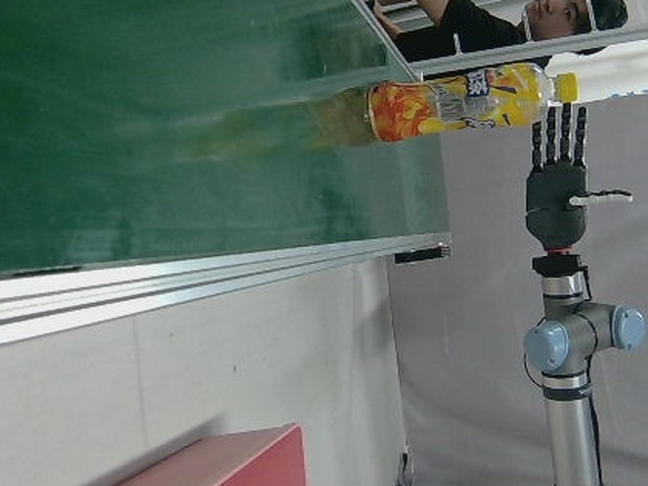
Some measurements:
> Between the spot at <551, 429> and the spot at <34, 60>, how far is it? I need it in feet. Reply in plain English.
Best guess: 3.9 feet.
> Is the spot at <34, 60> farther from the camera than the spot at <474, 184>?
No
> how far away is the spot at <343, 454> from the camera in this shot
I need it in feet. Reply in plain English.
Roughly 4.2 feet.
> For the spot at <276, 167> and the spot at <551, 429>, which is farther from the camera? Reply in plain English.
Farther: the spot at <551, 429>
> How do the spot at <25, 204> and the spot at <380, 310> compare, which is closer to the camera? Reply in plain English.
The spot at <25, 204> is closer.
